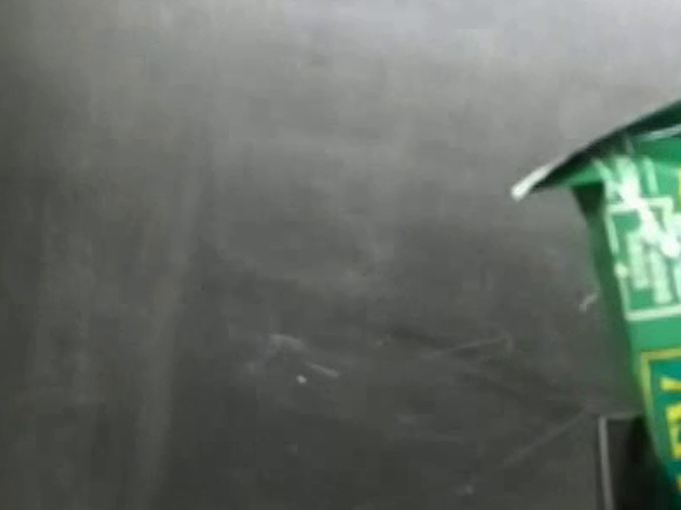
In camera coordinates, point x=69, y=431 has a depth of 31 centimeters.
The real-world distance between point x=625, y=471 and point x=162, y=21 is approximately 18 centimeters.
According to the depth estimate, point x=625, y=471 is 15 centimeters from the camera.
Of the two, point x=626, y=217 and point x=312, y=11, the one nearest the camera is point x=626, y=217.
